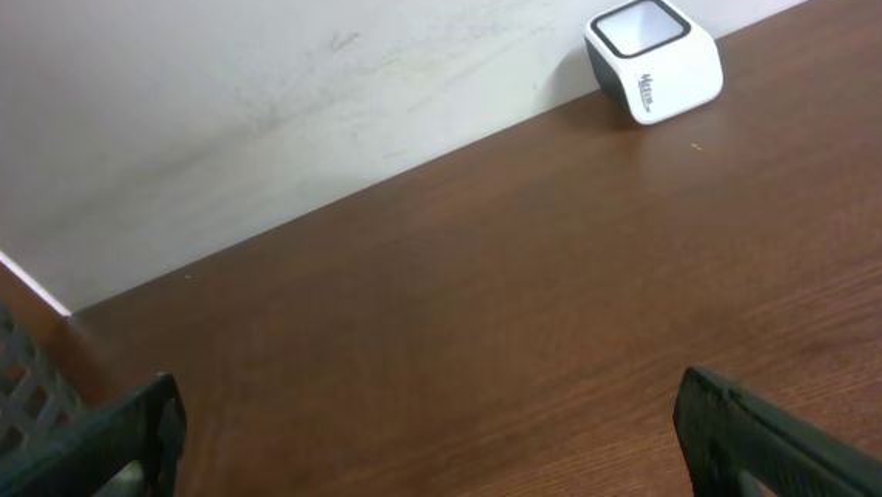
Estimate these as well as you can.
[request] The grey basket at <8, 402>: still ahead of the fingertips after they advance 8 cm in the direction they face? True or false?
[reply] true
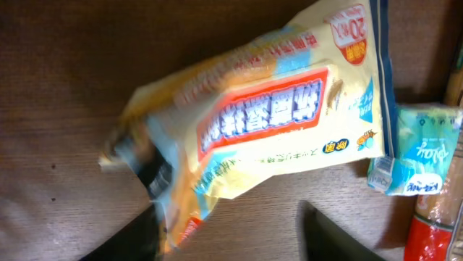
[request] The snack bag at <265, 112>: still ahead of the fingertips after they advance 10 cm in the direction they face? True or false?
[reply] false
